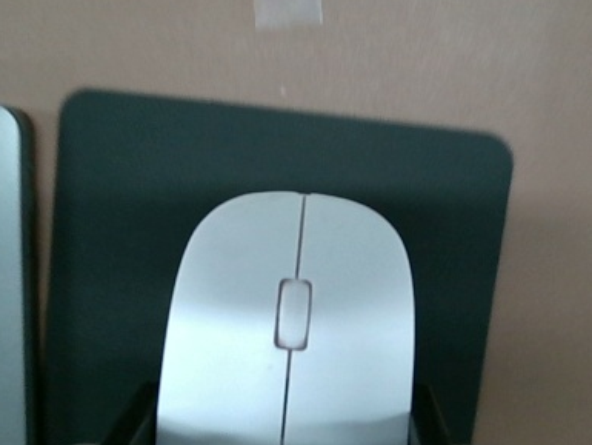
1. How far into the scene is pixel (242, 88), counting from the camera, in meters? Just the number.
0.202
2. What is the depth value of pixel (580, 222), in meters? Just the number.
0.201
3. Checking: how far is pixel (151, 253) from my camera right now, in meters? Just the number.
0.214
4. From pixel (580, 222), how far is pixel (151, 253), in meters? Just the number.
0.150
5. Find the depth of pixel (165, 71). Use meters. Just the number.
0.203
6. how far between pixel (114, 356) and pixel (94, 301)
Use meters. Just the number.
0.022
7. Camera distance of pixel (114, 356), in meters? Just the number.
0.222
